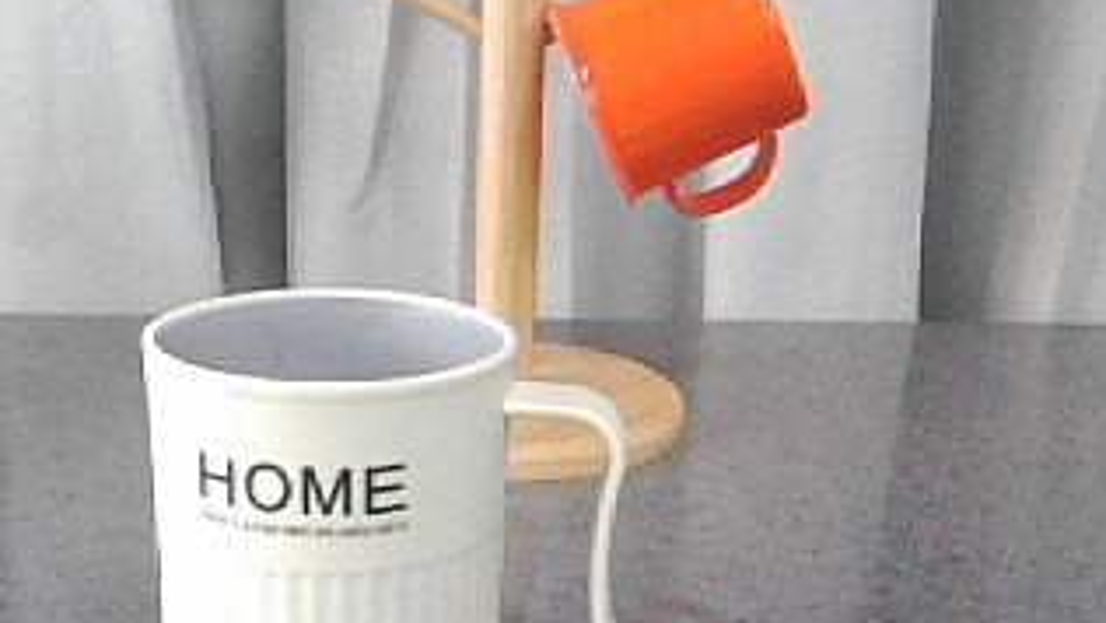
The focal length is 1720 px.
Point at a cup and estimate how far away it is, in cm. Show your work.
Pixel: (684, 64)
Edges: (597, 125), (788, 46)
Size in pixels = √((788 − 597)² + (125 − 46)²) = 207 px
Physical size ≈ 6.6 cm
Distance = focal length × physical size ÷ size in pixels = 1720 × 6.6 ÷ 207 = 54.8 cm
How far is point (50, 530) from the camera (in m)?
0.52
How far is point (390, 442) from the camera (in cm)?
34.8
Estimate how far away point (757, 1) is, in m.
0.55
